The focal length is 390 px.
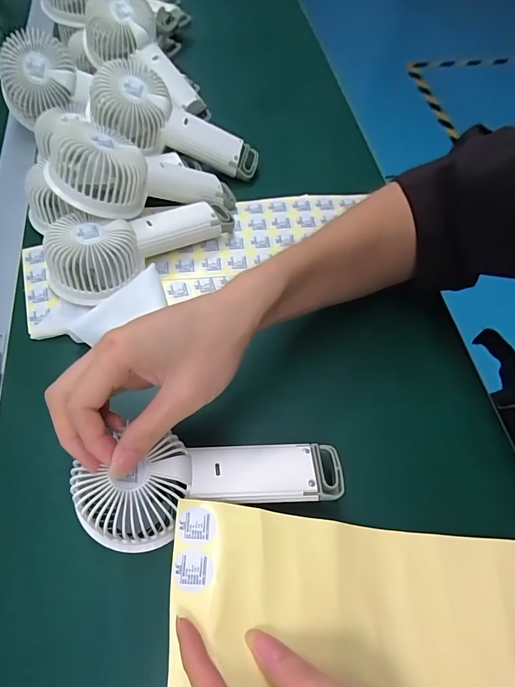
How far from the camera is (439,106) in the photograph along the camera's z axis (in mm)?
2145

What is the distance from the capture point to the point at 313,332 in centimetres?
35.6

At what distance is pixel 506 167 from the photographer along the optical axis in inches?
11.44

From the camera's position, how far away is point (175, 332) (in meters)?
0.220

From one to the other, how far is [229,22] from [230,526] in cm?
80.8

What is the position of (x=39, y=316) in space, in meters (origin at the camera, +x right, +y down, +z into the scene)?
(-0.200, -0.023, 0.338)

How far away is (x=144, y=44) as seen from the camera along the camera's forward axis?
1.721 ft

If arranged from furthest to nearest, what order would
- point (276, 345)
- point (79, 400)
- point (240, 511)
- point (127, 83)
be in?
point (127, 83) > point (276, 345) > point (240, 511) > point (79, 400)

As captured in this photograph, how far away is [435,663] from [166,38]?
0.738 m

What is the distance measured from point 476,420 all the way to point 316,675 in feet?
0.736

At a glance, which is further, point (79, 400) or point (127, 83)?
point (127, 83)

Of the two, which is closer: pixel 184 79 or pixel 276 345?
pixel 276 345

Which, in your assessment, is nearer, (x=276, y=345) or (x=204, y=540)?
(x=204, y=540)

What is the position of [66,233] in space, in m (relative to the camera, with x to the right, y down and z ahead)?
(-0.168, -0.091, 0.340)

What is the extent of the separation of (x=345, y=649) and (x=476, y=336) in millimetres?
417

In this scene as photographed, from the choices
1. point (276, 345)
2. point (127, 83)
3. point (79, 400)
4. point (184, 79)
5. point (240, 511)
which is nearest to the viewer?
point (79, 400)

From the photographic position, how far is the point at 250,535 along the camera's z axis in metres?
0.224

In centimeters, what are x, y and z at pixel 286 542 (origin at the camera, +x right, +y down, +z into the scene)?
(1.9, 12.9, 23.2)

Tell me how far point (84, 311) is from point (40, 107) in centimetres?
27.0

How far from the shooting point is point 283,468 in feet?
0.831

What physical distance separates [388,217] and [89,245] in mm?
239

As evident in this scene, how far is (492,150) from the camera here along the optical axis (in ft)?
1.022

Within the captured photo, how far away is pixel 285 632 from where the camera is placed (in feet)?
0.650
